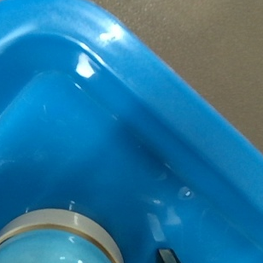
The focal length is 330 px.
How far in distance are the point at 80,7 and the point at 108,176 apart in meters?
0.069

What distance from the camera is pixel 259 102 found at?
0.149 meters

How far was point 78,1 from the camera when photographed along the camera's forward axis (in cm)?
10.5

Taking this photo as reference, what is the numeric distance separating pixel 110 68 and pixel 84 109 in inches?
1.23

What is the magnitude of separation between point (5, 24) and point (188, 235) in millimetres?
113

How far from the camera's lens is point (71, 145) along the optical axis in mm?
137

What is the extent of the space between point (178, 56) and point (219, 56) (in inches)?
0.68

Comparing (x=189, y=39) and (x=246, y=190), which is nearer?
(x=246, y=190)

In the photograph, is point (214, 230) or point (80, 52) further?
point (214, 230)

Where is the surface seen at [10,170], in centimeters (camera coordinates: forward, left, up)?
(13.5, 5.2, -1.7)

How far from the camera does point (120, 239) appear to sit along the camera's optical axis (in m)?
0.146

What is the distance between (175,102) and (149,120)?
0.012 meters

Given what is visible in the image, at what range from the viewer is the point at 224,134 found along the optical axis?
0.116m

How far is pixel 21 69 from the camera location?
11.8 cm

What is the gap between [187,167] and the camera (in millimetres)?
133

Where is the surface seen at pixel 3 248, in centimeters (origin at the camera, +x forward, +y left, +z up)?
(11.7, 4.8, -4.4)

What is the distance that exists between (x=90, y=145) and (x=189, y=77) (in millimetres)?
51

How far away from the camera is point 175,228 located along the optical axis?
0.148 metres

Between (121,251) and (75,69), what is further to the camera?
(121,251)

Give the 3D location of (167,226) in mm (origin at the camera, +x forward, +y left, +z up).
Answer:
(147, -15, -41)

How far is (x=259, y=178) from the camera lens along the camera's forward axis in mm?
119
